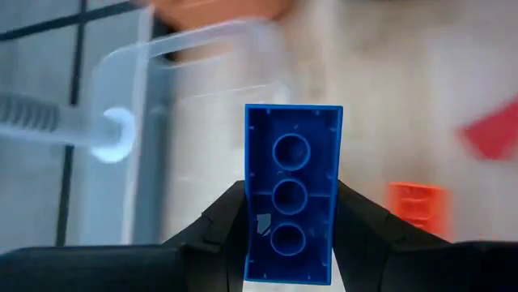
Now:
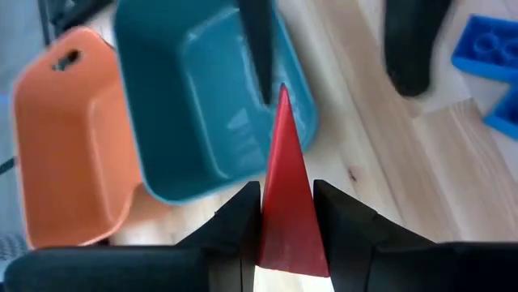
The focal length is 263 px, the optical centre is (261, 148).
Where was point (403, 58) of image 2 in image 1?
moved
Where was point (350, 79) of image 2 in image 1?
out of view
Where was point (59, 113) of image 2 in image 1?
out of view
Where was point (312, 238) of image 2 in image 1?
moved
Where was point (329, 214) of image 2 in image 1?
on the gripper
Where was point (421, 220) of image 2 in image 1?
out of view
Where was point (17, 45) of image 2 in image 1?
out of view
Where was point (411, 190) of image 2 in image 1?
out of view
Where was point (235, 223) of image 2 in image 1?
on the gripper
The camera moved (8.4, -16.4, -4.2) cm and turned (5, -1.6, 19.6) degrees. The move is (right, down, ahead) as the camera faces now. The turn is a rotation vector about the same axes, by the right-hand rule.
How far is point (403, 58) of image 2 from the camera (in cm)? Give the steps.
In image 1: it moved, so can't triangulate
Estimated depth ≈ 7.1 cm
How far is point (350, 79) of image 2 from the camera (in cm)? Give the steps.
In image 1: out of view, so can't triangulate
Estimated depth ≈ 22.9 cm
